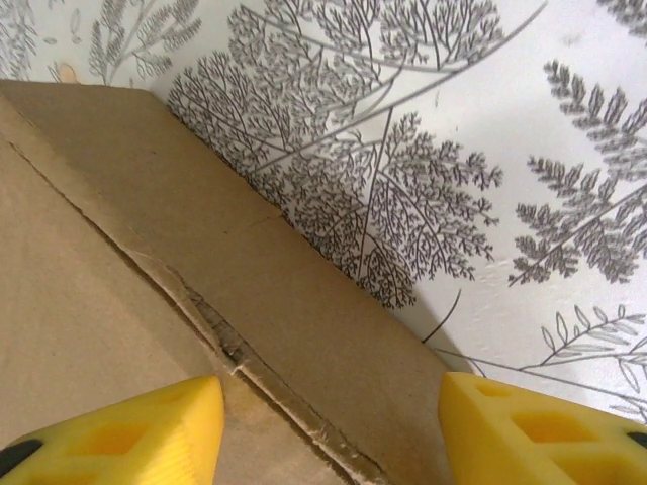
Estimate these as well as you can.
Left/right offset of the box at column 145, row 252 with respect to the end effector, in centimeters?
4 to the left
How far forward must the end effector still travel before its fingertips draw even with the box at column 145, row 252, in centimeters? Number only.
1
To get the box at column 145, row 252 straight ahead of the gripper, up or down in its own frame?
up
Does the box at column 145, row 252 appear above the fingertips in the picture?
yes
